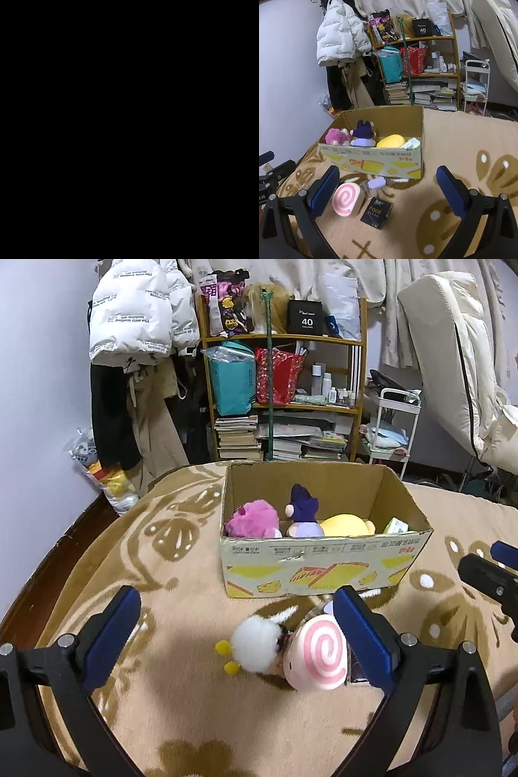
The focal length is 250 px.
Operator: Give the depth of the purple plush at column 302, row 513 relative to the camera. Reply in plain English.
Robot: The purple plush at column 302, row 513 has a depth from the camera of 28.5 centimetres.
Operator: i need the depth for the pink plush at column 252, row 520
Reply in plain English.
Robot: Looking through the camera, the pink plush at column 252, row 520 is about 23.8 centimetres away.
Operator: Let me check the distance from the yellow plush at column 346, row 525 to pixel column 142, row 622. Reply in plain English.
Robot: Pixel column 142, row 622 lies at a distance from the yellow plush at column 346, row 525 of about 30.3 centimetres.
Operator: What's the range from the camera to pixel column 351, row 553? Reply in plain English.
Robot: From where the picture was taken, pixel column 351, row 553 is about 24.4 centimetres away.
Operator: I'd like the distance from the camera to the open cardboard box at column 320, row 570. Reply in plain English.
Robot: The open cardboard box at column 320, row 570 has a depth from the camera of 26.2 centimetres.
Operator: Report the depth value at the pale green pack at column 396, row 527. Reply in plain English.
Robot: The z-distance from the camera to the pale green pack at column 396, row 527 is 28.6 centimetres.
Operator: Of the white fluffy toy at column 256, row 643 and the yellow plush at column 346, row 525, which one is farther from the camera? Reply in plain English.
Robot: Of the yellow plush at column 346, row 525 and the white fluffy toy at column 256, row 643, the one farther from the camera is the yellow plush.
